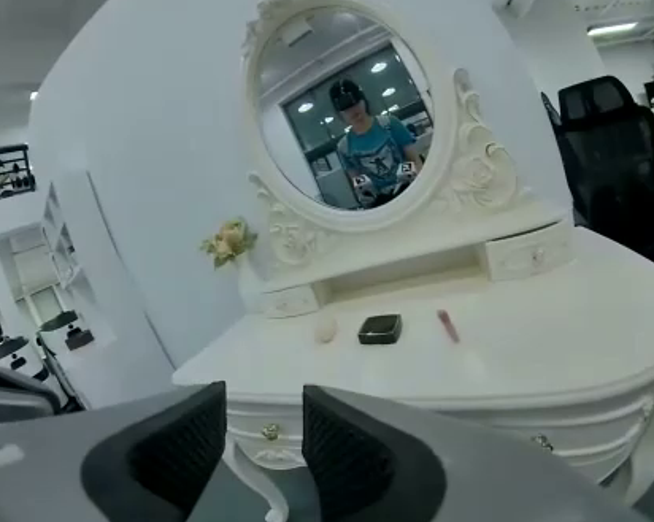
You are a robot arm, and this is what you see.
Q: Report the depth value at the spot at <242, 395>. Report lengths in inches. Number only.
A: 13.8
Q: Which sits in front relative to the camera, the spot at <173, 153> or the spot at <345, 397>?
A: spot at <345, 397>
Q: How far from the camera would you say the spot at <67, 287> is? Report lengths in inches. Number only.
A: 49.0
Q: Determine whether the spot at <424, 375> or the spot at <115, 97> is closer to the camera.
A: spot at <424, 375>
Q: From this vantage point, how far off is the spot at <348, 454>? Report lengths in inches. Number only.
A: 2.9
